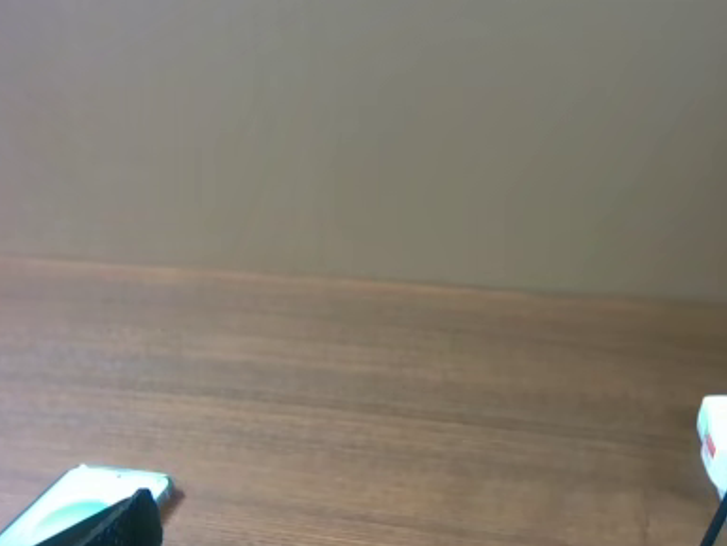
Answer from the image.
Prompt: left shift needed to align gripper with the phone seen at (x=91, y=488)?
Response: yes

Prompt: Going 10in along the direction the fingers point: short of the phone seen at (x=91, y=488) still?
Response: no

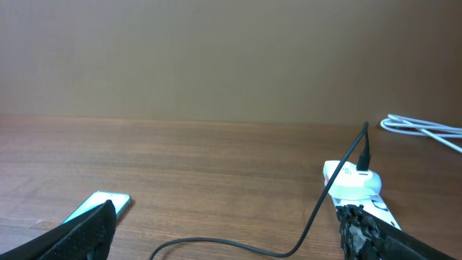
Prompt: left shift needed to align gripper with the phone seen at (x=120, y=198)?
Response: yes

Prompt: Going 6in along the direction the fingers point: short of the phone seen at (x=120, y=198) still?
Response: yes

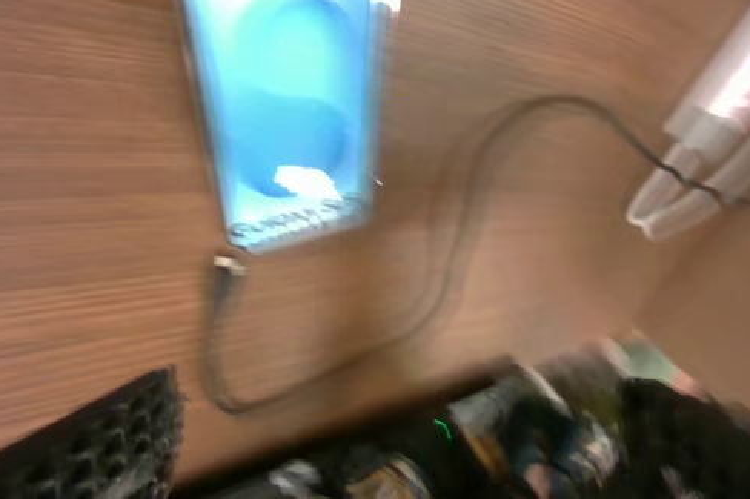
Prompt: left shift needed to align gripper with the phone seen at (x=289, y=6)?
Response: yes

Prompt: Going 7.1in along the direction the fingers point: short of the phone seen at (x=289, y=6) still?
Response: no

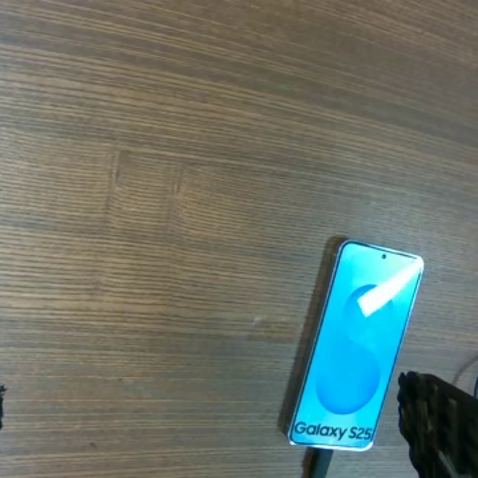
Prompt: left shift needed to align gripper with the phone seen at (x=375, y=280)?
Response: no

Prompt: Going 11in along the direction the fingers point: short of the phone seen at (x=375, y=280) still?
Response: no

